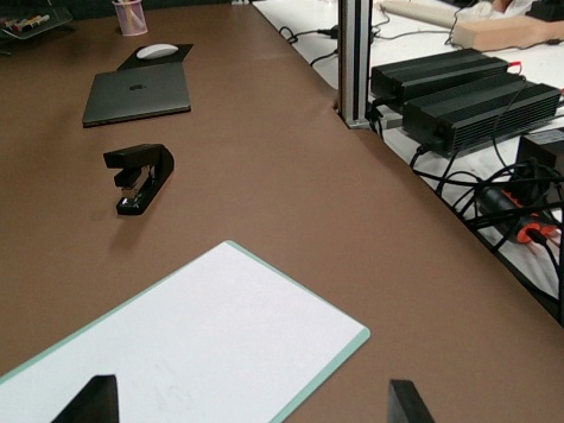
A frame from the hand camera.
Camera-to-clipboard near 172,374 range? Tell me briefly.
Maybe 16.3 inches.
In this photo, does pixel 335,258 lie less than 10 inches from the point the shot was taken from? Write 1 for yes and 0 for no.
0
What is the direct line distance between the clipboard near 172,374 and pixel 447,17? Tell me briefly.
Roughly 54.6 inches.
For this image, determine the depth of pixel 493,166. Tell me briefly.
Looks like 26.9 inches.
